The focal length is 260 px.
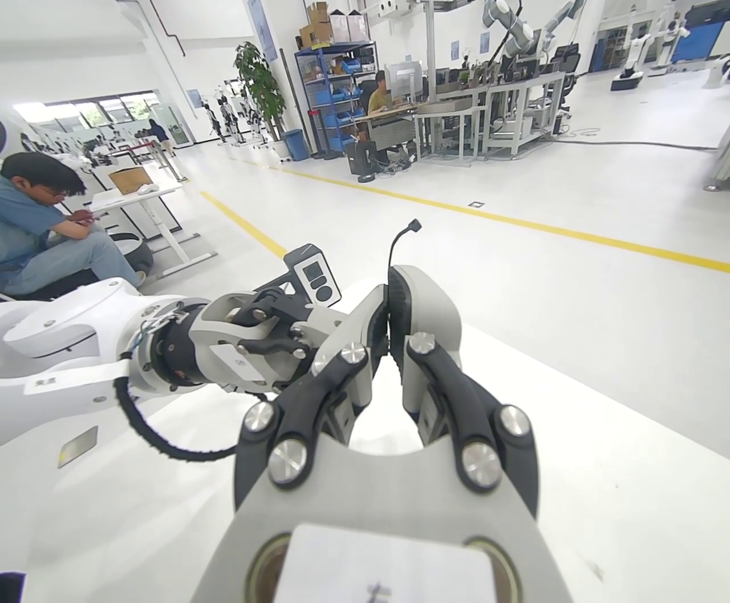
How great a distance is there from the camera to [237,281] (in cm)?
202.7

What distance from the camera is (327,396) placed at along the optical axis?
0.244 feet

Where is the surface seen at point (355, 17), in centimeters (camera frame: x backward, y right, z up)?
(-401.2, -49.4, 417.3)

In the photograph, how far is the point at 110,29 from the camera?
14.466ft

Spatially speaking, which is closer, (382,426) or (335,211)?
(382,426)

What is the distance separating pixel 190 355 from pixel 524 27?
3.950 m

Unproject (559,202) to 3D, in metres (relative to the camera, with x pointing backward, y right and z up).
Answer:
(-2.224, 1.517, 0.698)

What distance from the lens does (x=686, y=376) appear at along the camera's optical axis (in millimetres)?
991

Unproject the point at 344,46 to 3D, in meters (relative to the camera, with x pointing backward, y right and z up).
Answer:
(-3.998, -0.672, 3.702)

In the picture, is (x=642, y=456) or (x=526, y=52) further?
(x=526, y=52)

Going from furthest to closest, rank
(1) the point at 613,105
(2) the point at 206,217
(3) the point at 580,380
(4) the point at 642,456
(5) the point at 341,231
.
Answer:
(1) the point at 613,105
(2) the point at 206,217
(5) the point at 341,231
(3) the point at 580,380
(4) the point at 642,456

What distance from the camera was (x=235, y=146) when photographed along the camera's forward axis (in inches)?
234.13

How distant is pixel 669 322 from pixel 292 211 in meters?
3.268

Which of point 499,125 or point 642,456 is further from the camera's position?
point 499,125

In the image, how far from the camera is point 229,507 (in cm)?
30.1

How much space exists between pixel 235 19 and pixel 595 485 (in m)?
7.793

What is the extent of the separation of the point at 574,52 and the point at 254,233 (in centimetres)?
503.4

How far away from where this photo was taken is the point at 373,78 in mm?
4307

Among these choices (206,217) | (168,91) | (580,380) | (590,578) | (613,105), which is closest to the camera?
(590,578)

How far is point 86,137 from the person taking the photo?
4.588 metres

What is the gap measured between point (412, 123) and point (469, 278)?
325.0 cm

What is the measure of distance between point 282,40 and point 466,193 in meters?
3.987

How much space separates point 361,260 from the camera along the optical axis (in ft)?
6.574
